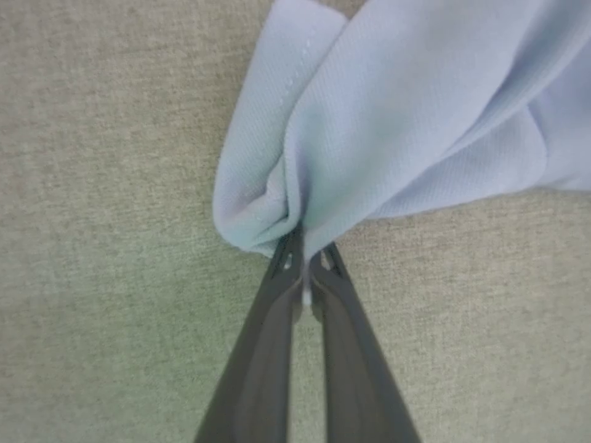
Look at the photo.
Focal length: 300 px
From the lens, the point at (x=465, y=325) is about 11.0 centimetres away.
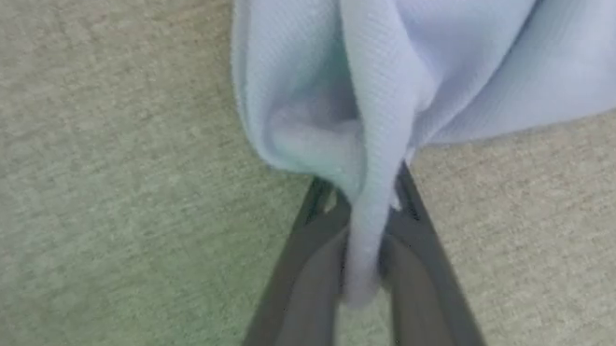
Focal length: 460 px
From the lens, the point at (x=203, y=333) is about 10.1 centimetres away.
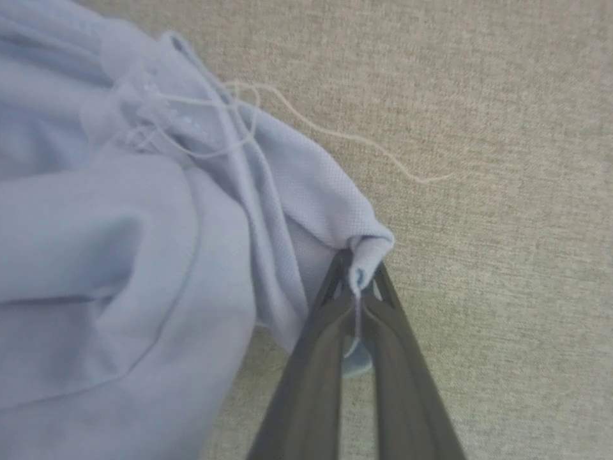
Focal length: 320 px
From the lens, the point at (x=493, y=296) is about 10.4 centimetres away.
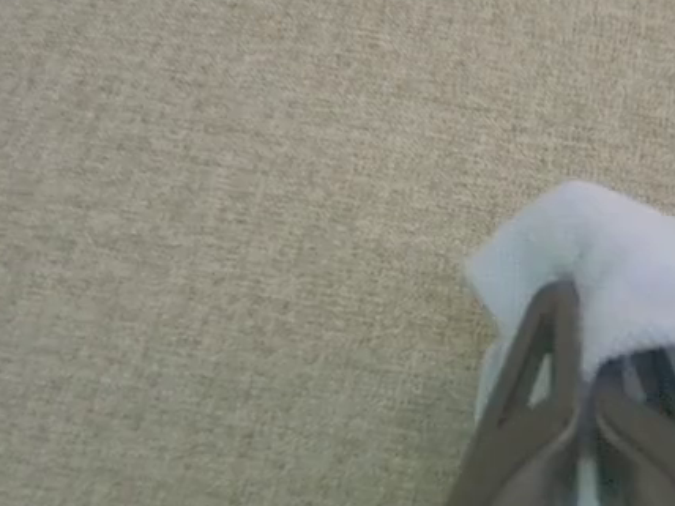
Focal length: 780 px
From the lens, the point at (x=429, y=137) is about 15.5 centimetres away.
